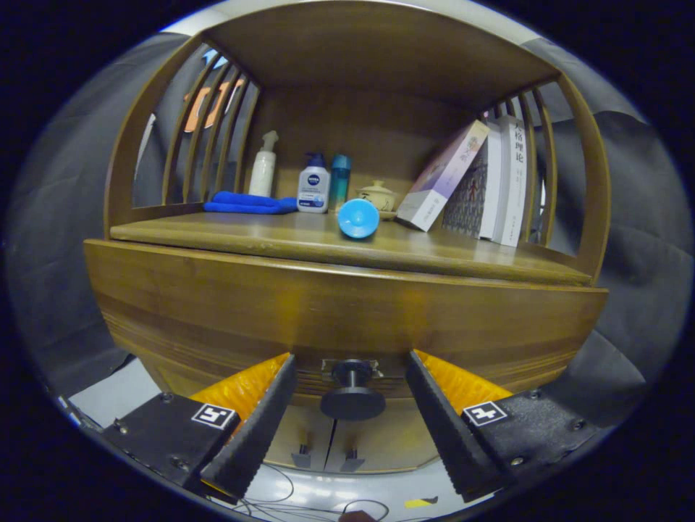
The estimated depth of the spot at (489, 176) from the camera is 29.6 cm.
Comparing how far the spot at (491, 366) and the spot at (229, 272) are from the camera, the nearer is the spot at (229, 272).
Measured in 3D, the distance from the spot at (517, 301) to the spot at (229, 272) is 19.4 cm.
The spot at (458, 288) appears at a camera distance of 12.9 cm.
